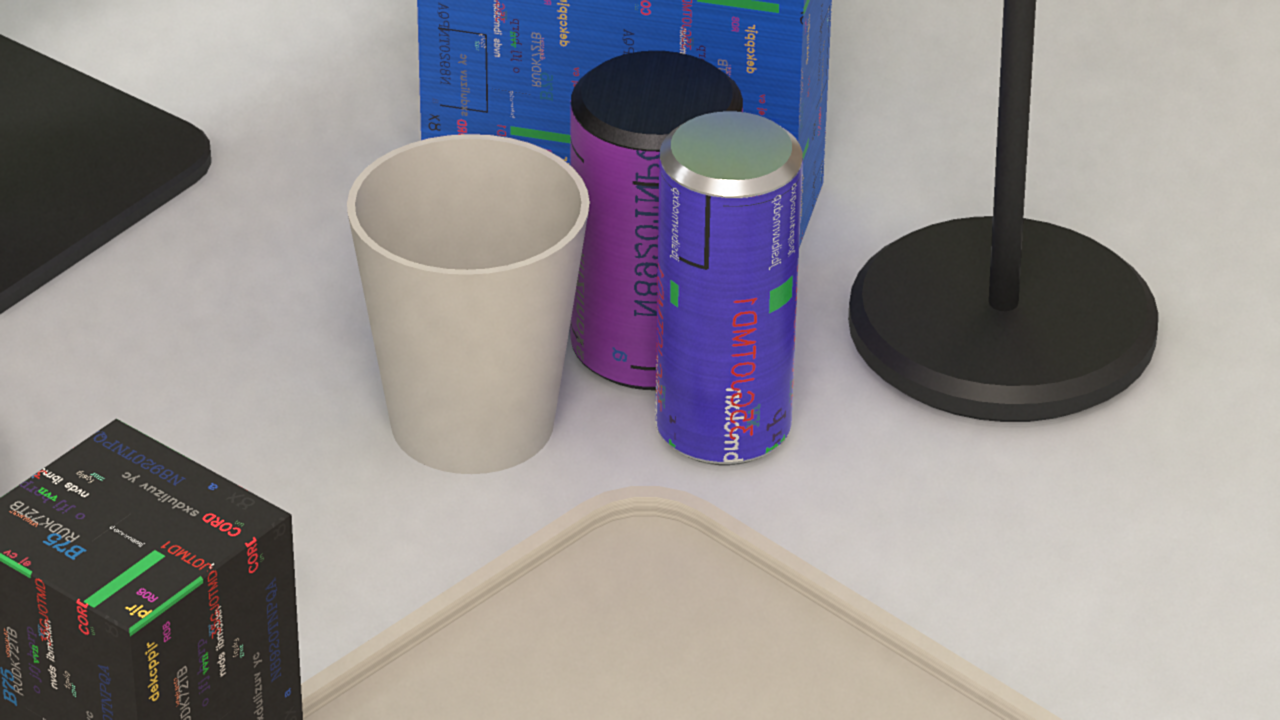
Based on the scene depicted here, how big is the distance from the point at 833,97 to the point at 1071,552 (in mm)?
315

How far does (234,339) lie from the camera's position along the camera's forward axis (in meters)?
1.596

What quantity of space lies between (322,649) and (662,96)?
0.250 m

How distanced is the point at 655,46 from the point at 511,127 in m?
0.078

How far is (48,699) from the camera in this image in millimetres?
1185

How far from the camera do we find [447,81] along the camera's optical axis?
1.625 metres

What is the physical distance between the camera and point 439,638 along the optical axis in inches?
57.09

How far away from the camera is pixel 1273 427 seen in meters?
1.558

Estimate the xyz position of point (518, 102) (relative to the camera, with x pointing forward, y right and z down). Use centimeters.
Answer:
(162.3, -4.9, -10.5)

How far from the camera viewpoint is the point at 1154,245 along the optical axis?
165.3cm

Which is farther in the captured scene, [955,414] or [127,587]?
[955,414]

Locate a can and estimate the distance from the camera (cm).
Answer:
(727, 286), 147.8 cm

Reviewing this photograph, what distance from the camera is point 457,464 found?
5.008ft

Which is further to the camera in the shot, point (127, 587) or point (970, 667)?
point (970, 667)

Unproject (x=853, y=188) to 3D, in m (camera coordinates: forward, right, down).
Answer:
(1.684, 0.090, -0.072)

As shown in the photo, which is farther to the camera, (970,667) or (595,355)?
(595,355)

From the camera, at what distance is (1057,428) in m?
1.556

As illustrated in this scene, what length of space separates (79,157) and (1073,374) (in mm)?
434
